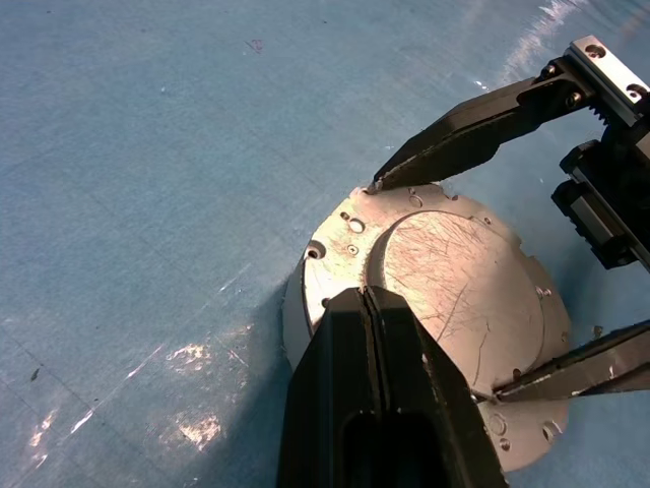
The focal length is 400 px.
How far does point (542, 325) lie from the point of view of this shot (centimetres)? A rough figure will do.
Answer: 12 centimetres
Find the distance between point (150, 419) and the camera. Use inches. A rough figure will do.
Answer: 5 inches
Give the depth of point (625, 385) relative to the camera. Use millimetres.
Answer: 104 millimetres
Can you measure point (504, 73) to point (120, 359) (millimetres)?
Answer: 294 millimetres
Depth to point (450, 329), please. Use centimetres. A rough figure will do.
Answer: 10 centimetres
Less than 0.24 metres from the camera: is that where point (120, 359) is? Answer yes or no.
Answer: yes
